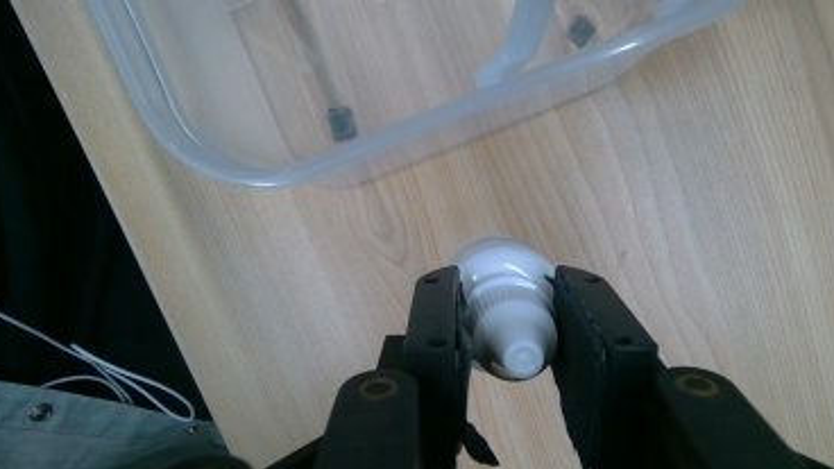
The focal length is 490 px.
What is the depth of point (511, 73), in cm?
23.0
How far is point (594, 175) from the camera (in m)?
0.237
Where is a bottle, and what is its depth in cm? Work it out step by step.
Pixel: (506, 284)
Endpoints: (467, 309), (551, 306)
Size in pixels = √((551 − 467)² + (309 − 306)²) = 84 px
Real size ≈ 1.6 cm
Distance = focal length × real size / size in pixels = 490 × 1.6 / 84 = 9.3 cm
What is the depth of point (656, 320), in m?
0.247
